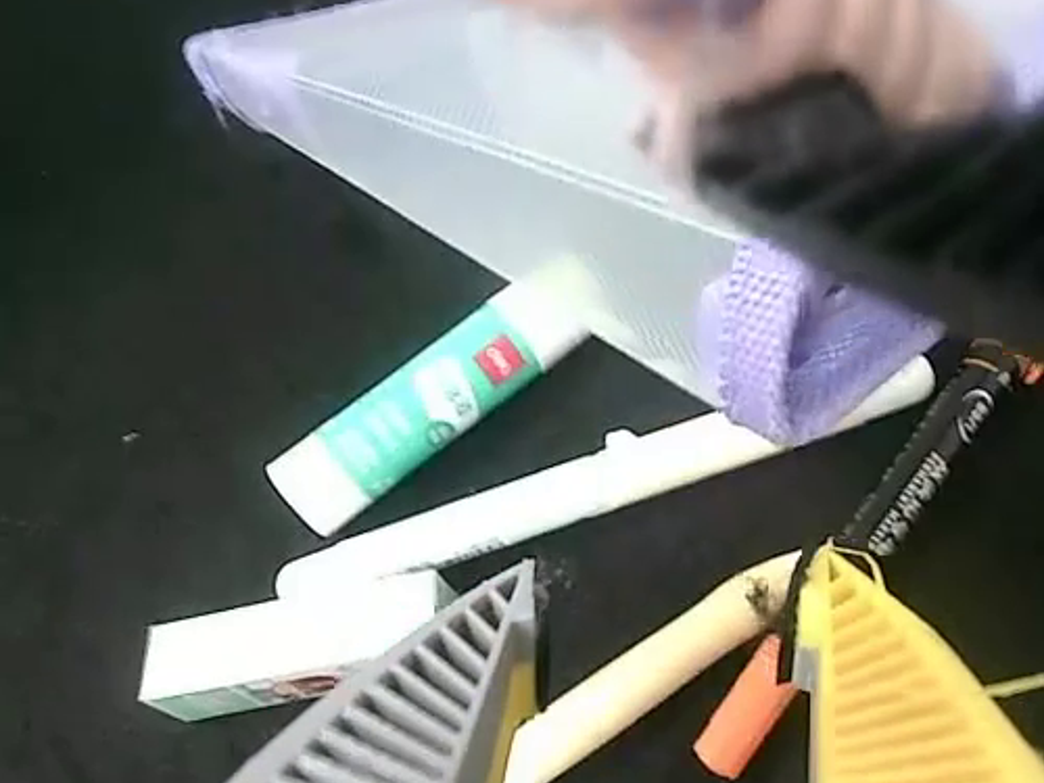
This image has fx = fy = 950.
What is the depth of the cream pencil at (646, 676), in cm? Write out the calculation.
Actual size ≈ 1.1 cm
Edge pixels: (629, 652), (663, 700)
Size in pixels = √((663 − 629)² + (700 − 652)²) = 59 px
Distance from the camera = focal length × actual size / size in pixels = 950 × 1.1 / 59 = 17.7 cm
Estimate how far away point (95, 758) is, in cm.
21.7
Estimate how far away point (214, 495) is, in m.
0.249
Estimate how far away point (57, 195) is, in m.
0.333
